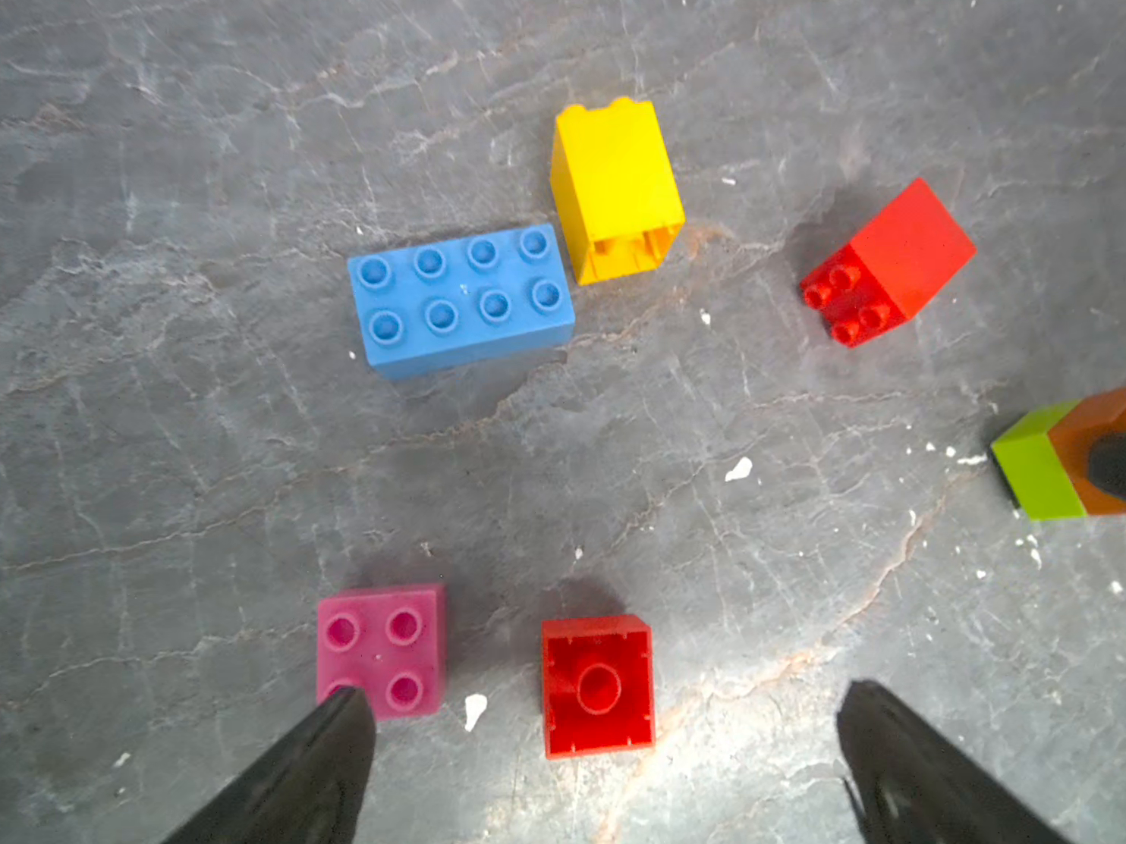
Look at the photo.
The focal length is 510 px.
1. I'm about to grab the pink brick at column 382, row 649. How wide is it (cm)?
About 3.4cm
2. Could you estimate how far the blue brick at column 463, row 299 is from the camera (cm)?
About 15.7cm
